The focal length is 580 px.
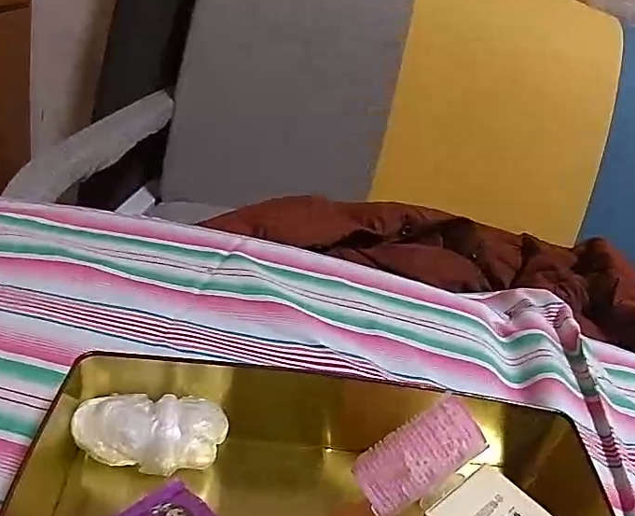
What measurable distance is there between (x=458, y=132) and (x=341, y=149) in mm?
217

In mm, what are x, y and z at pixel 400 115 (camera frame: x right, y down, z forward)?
(150, -264, 1022)

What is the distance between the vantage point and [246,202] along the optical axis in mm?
1107

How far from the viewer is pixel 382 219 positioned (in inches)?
30.30

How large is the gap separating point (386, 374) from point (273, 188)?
0.745m

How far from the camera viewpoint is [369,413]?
31.2 centimetres

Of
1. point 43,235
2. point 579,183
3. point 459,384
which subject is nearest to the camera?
point 459,384

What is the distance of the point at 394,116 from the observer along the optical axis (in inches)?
40.26

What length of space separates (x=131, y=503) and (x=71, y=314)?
18.3 cm

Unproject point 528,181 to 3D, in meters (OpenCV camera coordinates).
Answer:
(0.382, -0.155, 1.005)

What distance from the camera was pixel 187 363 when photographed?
0.981ft

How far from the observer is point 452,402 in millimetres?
272

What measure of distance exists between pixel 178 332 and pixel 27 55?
1.208m

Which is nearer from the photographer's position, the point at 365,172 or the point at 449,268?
the point at 449,268

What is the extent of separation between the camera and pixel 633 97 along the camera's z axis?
95.3 centimetres

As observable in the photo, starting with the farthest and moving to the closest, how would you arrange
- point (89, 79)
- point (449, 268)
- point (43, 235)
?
point (89, 79) > point (449, 268) > point (43, 235)

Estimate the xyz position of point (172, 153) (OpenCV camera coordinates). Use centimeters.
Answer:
(-28.4, -21.8, 112.3)

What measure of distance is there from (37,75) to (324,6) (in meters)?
0.796

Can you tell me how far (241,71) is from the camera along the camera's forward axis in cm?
106.5

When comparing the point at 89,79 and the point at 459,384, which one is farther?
the point at 89,79

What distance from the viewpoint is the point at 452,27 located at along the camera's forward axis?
98.0cm

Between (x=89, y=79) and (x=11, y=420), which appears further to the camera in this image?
(x=89, y=79)

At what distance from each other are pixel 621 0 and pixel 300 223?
88.4 centimetres
